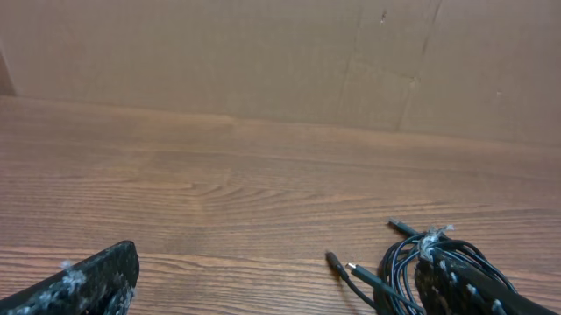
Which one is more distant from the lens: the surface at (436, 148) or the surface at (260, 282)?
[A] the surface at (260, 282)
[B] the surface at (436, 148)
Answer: B
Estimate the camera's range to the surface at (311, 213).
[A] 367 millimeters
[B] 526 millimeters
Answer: A
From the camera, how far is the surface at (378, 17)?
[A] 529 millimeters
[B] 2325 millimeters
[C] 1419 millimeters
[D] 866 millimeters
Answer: A
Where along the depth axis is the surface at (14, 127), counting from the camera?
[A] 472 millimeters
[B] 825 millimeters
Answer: A
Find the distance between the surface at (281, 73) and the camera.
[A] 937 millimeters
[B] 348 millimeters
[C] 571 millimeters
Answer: C
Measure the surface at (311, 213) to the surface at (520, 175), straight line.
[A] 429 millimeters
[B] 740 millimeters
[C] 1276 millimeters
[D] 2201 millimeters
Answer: A
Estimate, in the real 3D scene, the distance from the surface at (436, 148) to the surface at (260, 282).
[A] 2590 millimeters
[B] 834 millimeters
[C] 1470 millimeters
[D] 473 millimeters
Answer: D
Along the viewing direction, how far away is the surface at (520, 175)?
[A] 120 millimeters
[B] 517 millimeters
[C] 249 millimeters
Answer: B
